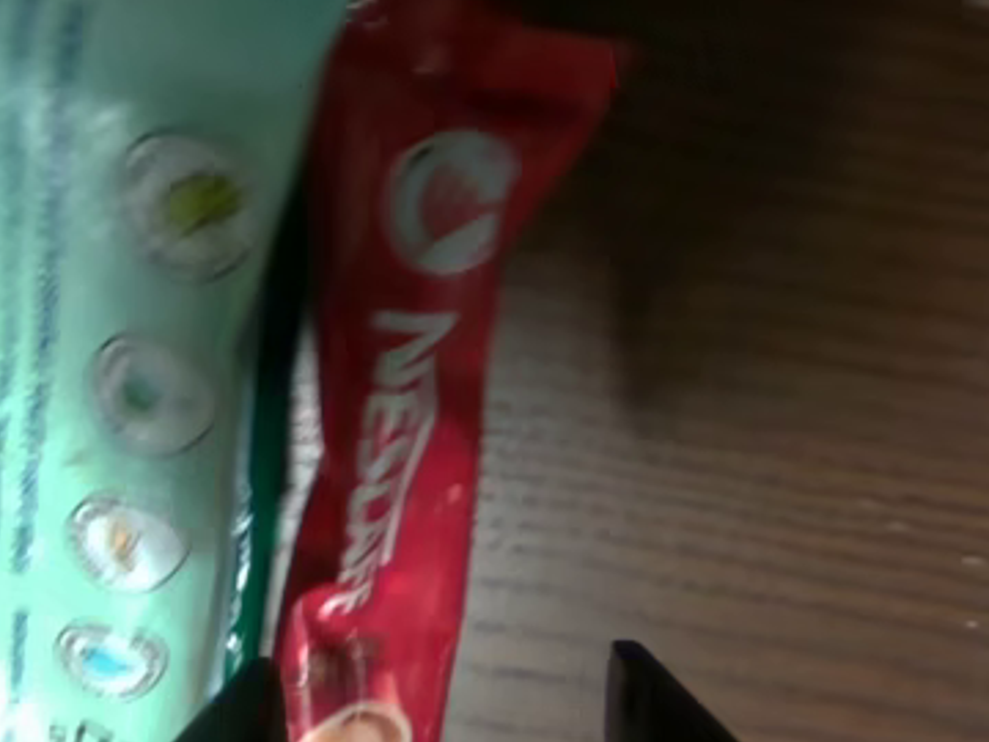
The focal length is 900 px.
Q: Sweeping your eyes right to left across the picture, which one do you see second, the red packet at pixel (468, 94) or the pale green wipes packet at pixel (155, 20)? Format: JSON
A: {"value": "the pale green wipes packet"}
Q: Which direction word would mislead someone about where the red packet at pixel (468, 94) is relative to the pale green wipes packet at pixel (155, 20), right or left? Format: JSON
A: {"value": "left"}
